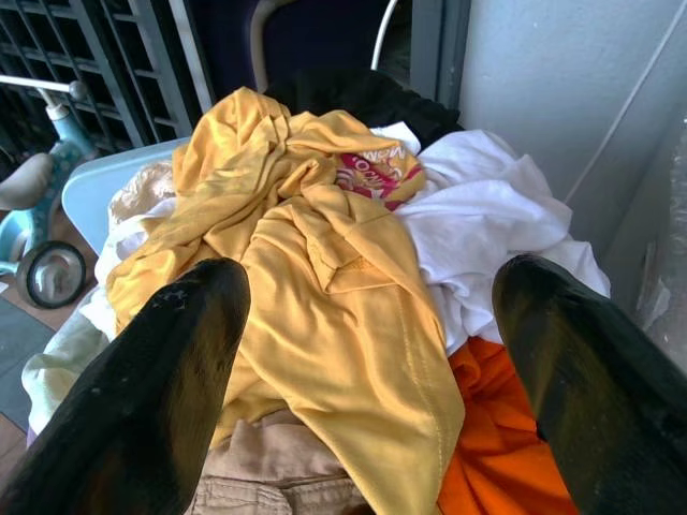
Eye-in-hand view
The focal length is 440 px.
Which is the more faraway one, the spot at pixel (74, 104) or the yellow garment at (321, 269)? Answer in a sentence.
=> The more distant is the spot at pixel (74, 104).
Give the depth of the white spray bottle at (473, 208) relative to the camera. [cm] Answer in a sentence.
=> This photo doesn't show any white spray bottle.
